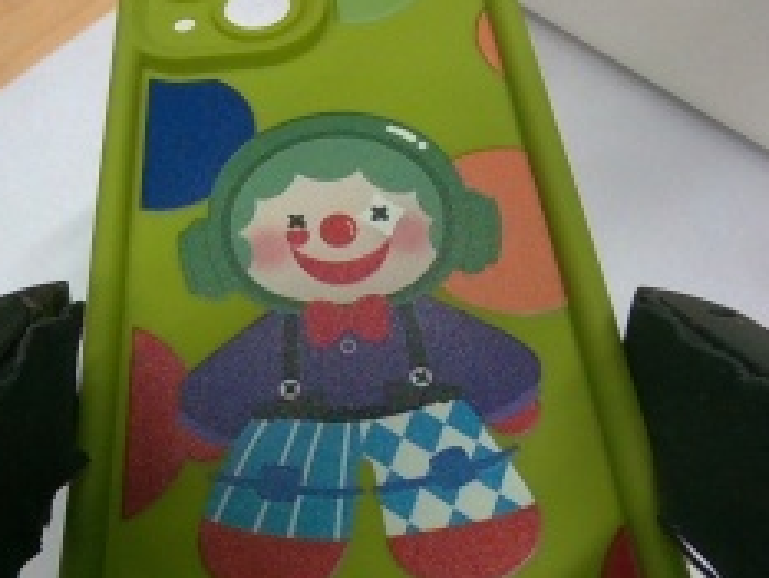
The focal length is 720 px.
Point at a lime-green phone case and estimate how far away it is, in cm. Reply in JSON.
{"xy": [361, 510], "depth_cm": 8.4}
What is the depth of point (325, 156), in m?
0.105
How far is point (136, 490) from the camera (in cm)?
8.6
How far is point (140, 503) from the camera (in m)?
0.085
